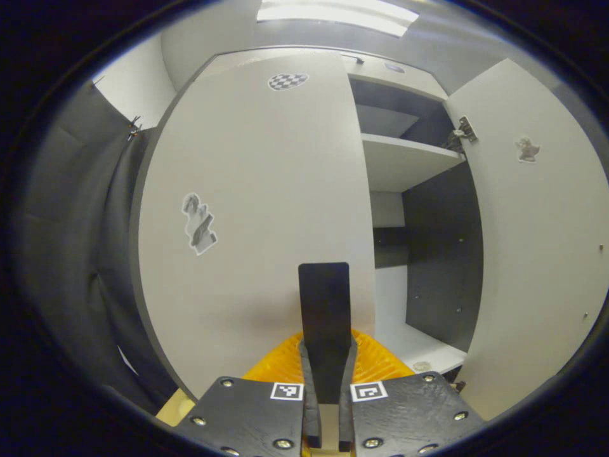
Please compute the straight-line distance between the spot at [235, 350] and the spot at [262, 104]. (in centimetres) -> 31.4 centimetres.
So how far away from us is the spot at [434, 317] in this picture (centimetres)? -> 35.7 centimetres.
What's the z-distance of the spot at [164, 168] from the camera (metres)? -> 0.186 metres.
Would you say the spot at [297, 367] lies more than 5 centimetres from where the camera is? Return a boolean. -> True
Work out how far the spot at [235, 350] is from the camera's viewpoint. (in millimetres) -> 164 millimetres.
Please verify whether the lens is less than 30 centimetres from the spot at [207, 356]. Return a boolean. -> True
